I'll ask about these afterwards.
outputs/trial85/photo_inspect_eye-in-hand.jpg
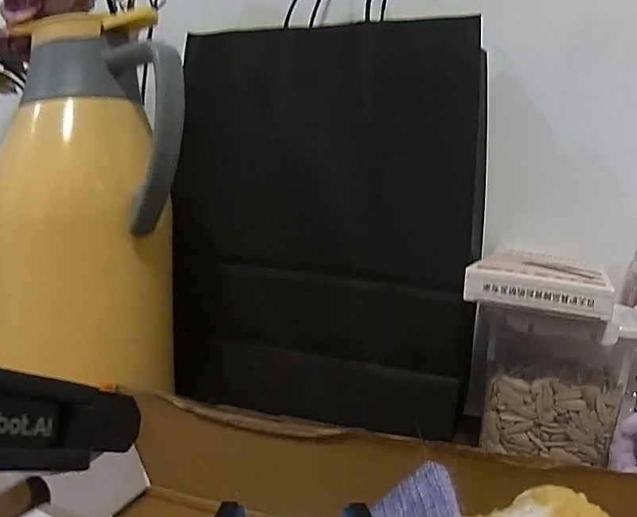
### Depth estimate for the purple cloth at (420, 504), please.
180 mm

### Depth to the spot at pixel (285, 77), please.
453 mm

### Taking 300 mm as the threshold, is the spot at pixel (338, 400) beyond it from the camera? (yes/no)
yes

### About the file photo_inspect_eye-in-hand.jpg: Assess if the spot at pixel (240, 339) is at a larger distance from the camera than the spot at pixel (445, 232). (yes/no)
yes

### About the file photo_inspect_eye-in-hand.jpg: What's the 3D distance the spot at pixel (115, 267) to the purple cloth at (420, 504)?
251 mm

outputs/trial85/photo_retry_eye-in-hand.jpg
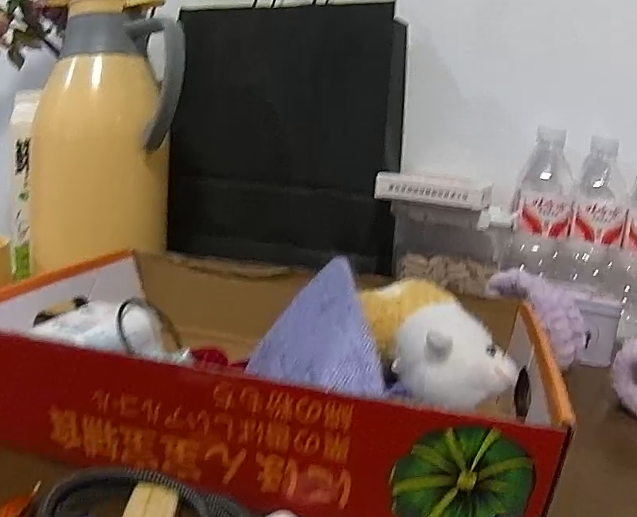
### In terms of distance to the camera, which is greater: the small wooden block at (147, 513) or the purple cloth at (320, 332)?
the purple cloth

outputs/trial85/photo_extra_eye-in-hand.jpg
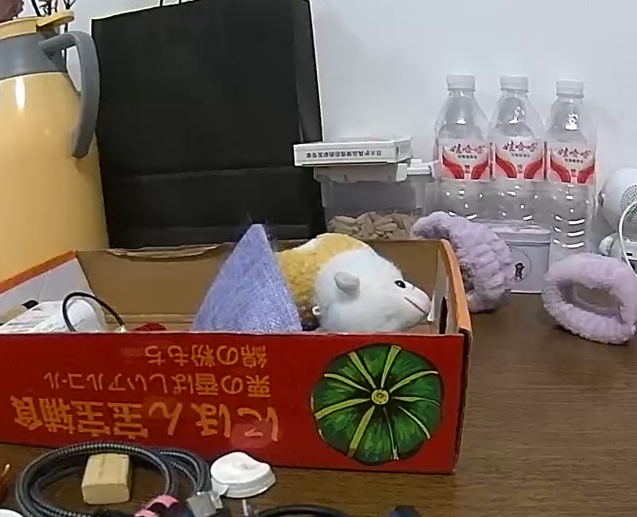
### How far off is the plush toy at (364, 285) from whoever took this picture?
315 mm

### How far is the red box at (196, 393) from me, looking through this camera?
264 mm

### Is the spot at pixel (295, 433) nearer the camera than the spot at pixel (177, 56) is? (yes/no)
yes

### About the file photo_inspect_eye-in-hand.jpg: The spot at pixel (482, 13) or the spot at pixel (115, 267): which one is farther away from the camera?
the spot at pixel (482, 13)

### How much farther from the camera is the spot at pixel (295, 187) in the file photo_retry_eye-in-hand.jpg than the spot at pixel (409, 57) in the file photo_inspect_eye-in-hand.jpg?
196 mm

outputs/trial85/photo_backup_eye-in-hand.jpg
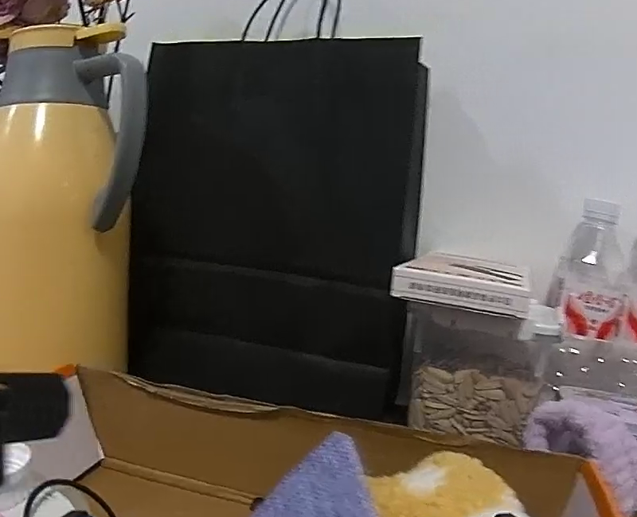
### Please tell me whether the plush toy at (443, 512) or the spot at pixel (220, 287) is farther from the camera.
the spot at pixel (220, 287)

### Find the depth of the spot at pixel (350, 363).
463 mm

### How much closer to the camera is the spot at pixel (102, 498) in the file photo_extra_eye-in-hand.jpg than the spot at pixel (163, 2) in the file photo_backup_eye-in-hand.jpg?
366 mm

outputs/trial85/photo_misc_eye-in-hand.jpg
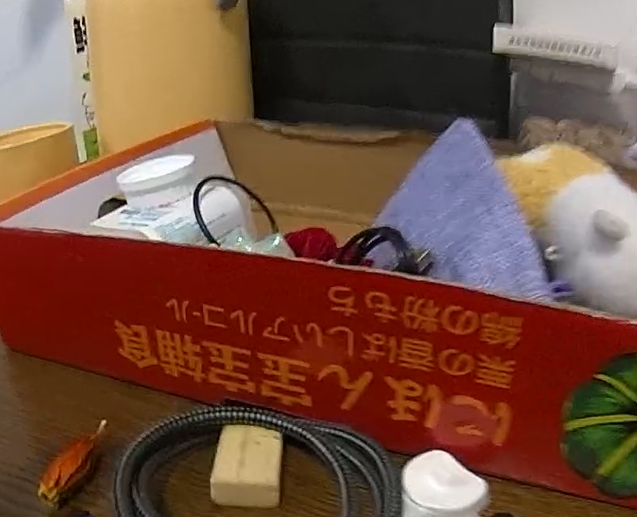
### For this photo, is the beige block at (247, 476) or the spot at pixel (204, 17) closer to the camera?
the beige block at (247, 476)

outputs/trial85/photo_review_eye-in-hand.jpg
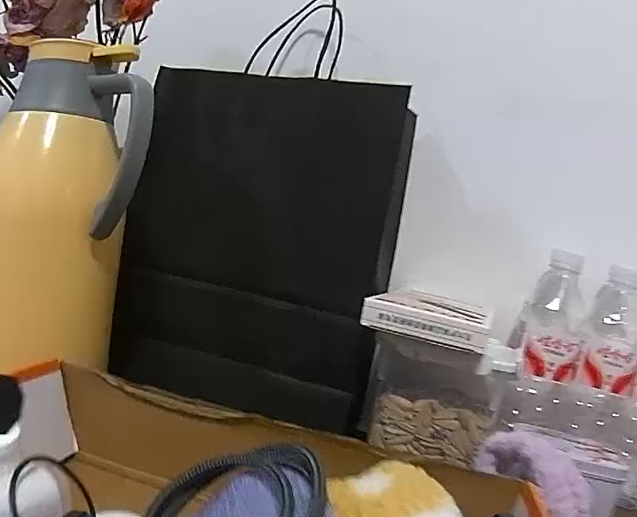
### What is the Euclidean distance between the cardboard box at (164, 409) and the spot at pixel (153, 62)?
448 mm

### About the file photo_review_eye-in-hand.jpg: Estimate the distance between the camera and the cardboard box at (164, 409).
362 mm

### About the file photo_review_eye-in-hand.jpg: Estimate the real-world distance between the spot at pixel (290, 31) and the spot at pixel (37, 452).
484 mm

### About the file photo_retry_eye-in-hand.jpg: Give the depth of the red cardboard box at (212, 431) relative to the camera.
240 mm

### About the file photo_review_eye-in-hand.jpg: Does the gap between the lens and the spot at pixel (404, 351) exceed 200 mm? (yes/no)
yes

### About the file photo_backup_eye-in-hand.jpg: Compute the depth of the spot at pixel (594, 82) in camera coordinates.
499 mm

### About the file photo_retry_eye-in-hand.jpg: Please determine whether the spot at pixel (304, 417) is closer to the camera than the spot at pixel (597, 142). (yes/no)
yes

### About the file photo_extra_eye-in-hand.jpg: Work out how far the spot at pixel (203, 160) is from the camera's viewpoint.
627 mm

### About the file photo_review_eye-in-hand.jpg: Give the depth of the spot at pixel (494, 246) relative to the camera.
567 mm

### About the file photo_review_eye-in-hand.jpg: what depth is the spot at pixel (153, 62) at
651 mm

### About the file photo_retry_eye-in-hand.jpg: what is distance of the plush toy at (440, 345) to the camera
277 mm

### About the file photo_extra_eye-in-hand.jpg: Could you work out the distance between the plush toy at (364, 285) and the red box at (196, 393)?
106 mm

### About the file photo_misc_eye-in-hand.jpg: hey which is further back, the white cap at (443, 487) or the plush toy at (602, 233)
the plush toy

